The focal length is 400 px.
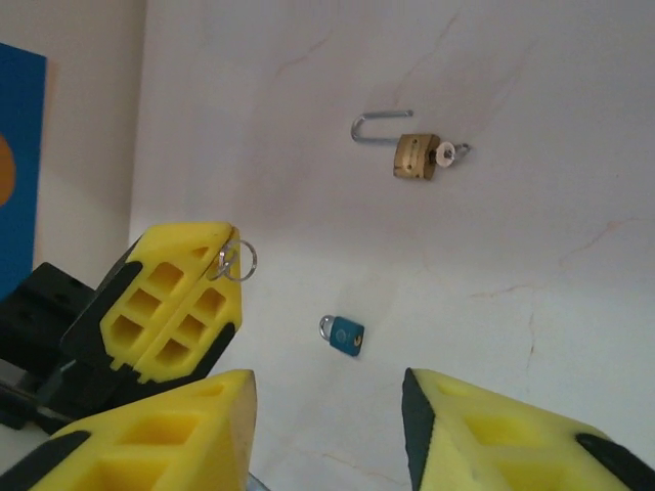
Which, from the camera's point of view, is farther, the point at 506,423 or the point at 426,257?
the point at 426,257

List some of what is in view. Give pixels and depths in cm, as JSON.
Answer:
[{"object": "brass padlock", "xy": [413, 157], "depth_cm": 26.6}, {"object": "key", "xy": [343, 333], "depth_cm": 30.8}]

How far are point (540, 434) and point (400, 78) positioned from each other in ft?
0.91

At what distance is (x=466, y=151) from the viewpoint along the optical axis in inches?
9.87

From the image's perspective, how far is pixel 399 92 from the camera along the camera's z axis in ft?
0.96

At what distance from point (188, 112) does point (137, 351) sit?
47.0cm

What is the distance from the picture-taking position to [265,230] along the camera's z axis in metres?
0.40

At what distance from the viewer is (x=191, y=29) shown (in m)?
0.55

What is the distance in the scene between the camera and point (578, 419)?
0.664 ft

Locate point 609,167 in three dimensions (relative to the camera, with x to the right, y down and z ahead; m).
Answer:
(0.141, -0.039, 0.198)

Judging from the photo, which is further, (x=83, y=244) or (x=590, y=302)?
(x=83, y=244)

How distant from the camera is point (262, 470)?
39.2cm

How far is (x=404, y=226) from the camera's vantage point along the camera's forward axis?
11.19 inches

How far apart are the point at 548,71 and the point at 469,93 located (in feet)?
0.15

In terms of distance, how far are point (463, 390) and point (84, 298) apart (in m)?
0.17

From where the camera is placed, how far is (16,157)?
617 mm

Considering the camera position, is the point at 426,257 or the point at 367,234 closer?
the point at 426,257

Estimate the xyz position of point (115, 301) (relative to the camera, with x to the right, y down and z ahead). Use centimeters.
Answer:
(-7.5, 2.0, 14.3)
